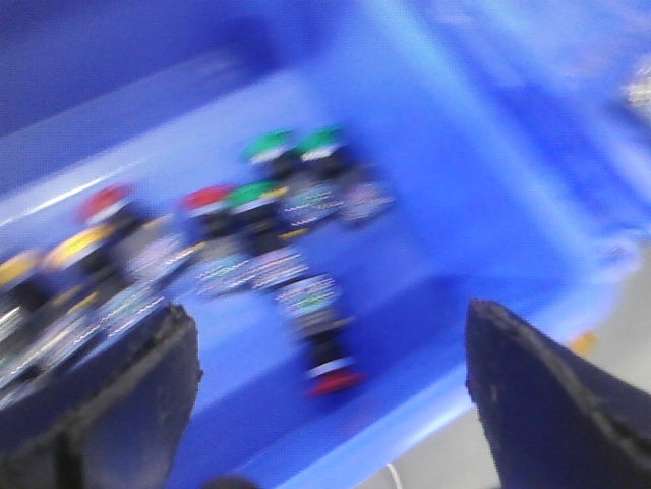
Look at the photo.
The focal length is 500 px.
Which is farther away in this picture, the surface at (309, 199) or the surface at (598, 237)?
My answer is the surface at (309, 199).

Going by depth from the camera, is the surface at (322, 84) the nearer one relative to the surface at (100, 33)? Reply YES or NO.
NO.

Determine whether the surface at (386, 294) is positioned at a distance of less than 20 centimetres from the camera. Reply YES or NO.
NO.

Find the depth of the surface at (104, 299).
Close to 33.4 centimetres.

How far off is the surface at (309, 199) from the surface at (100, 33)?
Somewhere around 18.5 centimetres.

